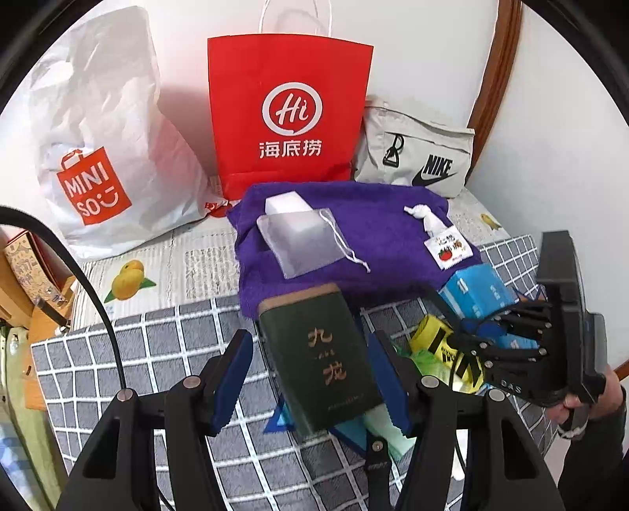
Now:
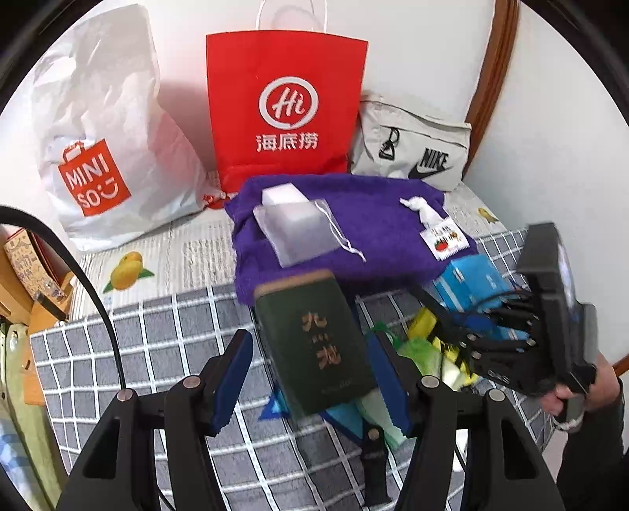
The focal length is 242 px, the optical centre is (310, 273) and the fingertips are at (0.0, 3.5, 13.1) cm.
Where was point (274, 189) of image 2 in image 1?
[277, 198]
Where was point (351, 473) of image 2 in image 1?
[355, 483]
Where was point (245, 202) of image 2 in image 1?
[247, 212]
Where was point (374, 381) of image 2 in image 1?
[379, 395]
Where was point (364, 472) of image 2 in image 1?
[367, 482]
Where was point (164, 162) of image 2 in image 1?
[164, 169]
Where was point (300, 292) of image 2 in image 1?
[304, 306]
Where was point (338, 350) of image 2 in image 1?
[344, 366]
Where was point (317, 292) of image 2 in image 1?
[322, 307]
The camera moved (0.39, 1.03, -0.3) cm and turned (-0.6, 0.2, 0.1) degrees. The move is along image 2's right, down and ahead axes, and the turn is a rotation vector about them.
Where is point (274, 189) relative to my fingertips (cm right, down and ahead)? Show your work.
Match in image 1: (277, 198)
Lens distortion: small
With the camera's turn undone = (277, 198) rotated by (0.6, -0.2, -0.1) degrees = (276, 195)
Disparity in y = 195 − 189 = 6 px, too small to triangulate
Estimated depth ≈ 33.9 cm
Right of the camera ≈ -5.3 cm
Down from the camera ≈ -12.3 cm
From the fingertips = (right, down, depth) − fingertips = (-5.3, -12.3, 33.9) − (0.0, 3.5, 13.1) = (-5.3, -15.8, 20.8) cm
Between the fingers? no
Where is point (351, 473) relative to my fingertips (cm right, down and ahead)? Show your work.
Match in image 1: (355, 483)
Lens distortion: too large to triangulate
Estimated depth ≈ 16.7 cm
Right of the camera ≈ 3.9 cm
Down from the camera ≈ 18.8 cm
From the fingertips = (right, down, depth) − fingertips = (3.9, 18.8, 16.7) − (0.0, 3.5, 13.1) = (3.9, 15.3, 3.6) cm
Between the fingers? no
